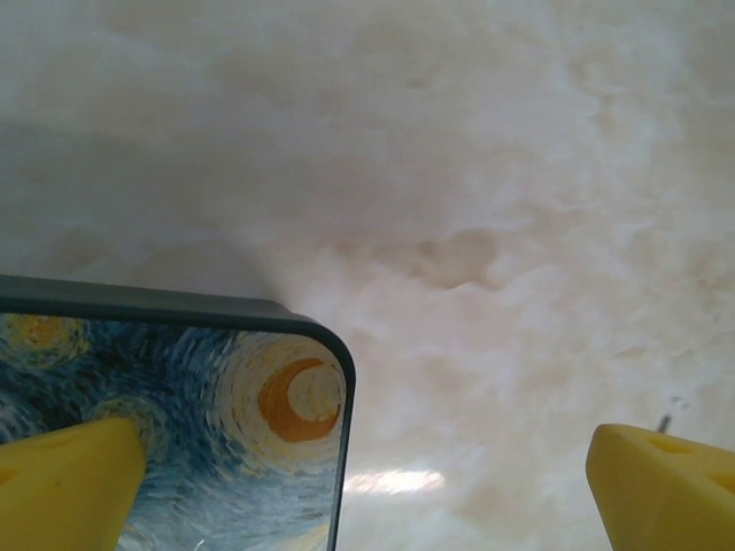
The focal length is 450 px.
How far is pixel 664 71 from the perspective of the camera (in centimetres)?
22.9

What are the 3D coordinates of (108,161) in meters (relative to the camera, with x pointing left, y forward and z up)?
(0.086, 0.154, 0.040)

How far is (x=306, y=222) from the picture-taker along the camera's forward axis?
0.578 ft

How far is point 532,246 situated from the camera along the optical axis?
0.689 ft

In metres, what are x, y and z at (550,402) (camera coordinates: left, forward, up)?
(-0.093, 0.220, -0.060)

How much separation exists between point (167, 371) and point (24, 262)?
3.73 inches

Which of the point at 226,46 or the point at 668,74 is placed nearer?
the point at 226,46

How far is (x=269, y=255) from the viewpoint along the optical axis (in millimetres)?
173

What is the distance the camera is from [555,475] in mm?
224

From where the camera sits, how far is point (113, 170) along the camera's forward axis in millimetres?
154

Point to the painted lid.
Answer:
(207, 425)

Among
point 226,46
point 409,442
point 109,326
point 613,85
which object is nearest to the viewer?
point 109,326

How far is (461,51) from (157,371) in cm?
17.6

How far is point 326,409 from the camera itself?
0.353ft

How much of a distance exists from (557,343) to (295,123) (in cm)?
15.8

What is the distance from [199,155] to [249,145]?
19mm

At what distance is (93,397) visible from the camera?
9.0 cm

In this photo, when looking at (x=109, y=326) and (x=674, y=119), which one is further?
(x=674, y=119)
